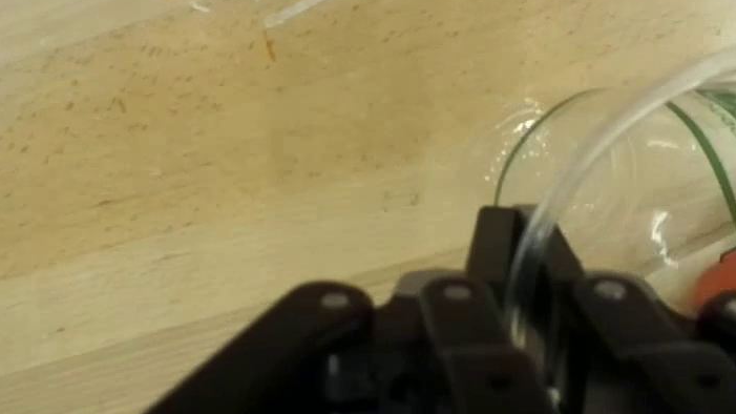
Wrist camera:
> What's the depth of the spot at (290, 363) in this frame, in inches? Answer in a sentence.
From the lens, the spot at (290, 363) is about 4.4 inches away.
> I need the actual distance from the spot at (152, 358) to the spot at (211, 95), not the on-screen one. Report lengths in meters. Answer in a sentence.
The vector from the spot at (152, 358) to the spot at (211, 95) has a length of 0.125 meters.
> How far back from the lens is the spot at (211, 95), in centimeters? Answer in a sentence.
Along the camera's viewing axis, the spot at (211, 95) is 32.3 centimeters out.
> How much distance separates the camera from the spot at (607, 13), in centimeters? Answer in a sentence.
In camera coordinates, the spot at (607, 13) has a depth of 31.2 centimeters.
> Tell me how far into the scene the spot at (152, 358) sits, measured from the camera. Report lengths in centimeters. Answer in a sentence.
The camera sees the spot at (152, 358) at a depth of 35.5 centimeters.
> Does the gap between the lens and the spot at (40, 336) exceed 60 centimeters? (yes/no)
no
